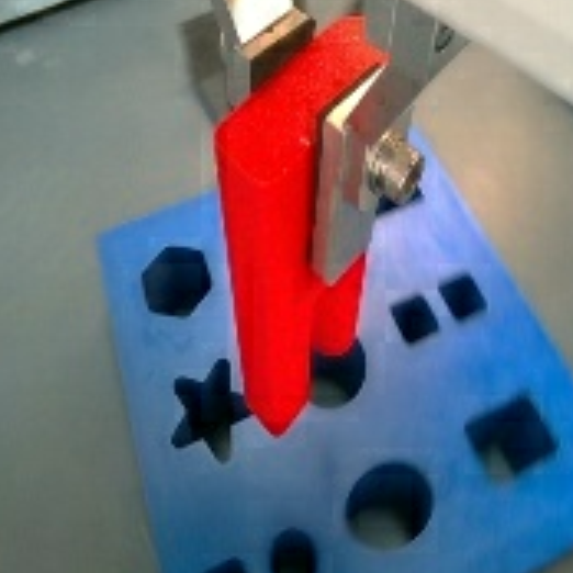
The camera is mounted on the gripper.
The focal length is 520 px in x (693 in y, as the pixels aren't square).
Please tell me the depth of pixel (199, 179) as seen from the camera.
16 inches

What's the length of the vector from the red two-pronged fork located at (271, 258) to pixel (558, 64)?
3 inches

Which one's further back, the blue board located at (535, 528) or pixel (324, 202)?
the blue board located at (535, 528)

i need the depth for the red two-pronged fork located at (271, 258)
5 inches

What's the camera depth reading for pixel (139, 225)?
13 inches

